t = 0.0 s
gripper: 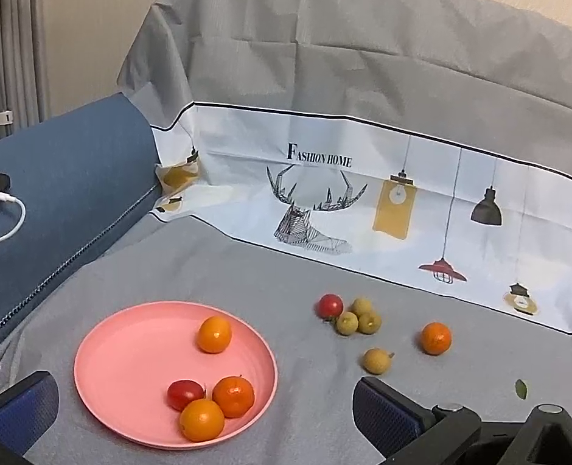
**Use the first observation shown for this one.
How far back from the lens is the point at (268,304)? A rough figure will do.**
57 centimeters

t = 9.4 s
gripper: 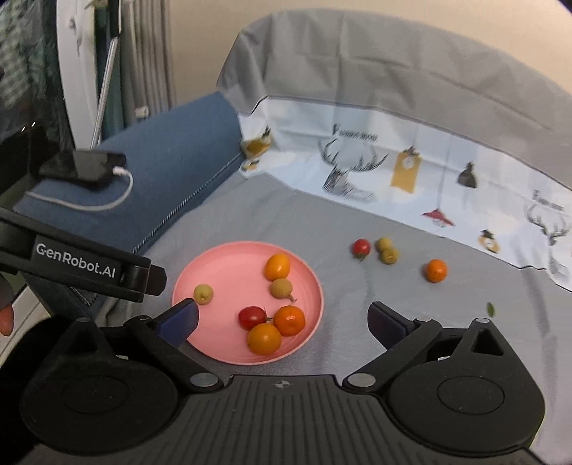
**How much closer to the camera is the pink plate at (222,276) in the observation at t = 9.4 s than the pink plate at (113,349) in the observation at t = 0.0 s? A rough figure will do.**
6 centimeters

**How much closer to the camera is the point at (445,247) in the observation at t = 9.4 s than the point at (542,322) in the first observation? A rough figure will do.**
14 centimeters

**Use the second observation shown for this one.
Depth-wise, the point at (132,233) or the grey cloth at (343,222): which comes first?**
the point at (132,233)

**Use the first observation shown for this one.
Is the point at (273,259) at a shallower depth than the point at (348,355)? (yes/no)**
no

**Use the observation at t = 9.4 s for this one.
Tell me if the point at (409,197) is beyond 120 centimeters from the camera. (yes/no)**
no

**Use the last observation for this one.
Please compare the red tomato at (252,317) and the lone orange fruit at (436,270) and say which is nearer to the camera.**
the red tomato

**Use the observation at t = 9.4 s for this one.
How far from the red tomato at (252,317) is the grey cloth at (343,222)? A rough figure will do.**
27 centimeters

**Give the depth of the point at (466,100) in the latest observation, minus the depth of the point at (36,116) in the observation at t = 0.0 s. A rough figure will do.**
-56 centimeters

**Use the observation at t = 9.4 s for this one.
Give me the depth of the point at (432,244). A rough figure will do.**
46 centimeters

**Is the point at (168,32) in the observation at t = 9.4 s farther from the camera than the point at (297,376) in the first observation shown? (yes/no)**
yes

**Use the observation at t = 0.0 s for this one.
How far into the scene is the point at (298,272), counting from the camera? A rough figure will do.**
64 centimeters

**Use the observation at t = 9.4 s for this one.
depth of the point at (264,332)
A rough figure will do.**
29 centimeters

